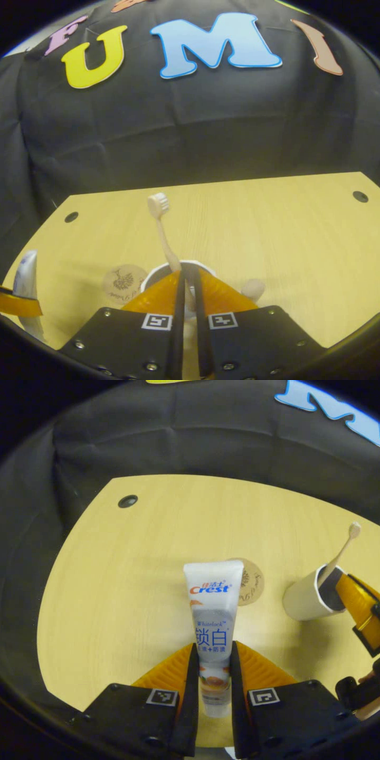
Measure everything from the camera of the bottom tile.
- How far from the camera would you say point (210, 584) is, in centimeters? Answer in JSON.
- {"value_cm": 11.3}
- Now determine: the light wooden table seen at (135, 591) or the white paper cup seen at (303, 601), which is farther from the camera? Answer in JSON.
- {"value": "light wooden table"}
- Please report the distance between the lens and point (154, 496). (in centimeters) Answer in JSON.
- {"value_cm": 42.6}
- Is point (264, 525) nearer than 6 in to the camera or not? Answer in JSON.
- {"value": false}
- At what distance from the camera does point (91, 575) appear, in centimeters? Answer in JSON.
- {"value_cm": 33.2}
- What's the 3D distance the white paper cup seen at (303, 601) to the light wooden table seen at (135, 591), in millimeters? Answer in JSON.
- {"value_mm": 300}
